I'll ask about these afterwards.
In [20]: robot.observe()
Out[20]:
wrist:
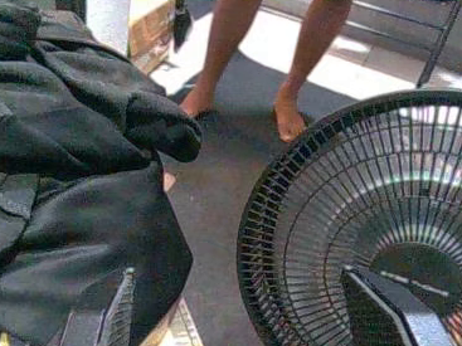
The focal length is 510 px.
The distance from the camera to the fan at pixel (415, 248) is 44.5 cm.
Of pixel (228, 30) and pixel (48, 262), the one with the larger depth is pixel (228, 30).
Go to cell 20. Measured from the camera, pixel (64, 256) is 25.5 cm away.
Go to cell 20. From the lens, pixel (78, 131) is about 28.8 cm away.
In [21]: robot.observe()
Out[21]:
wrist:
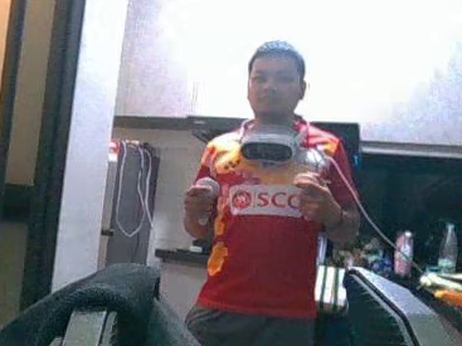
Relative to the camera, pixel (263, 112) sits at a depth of 130.0 cm.
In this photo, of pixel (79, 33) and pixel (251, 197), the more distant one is pixel (251, 197).
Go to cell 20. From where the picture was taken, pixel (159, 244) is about 30.6 cm away.
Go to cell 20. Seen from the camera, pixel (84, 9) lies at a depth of 105.1 cm.
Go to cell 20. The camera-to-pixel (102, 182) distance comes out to 29.7 cm.
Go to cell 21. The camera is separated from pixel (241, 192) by 124.3 cm.
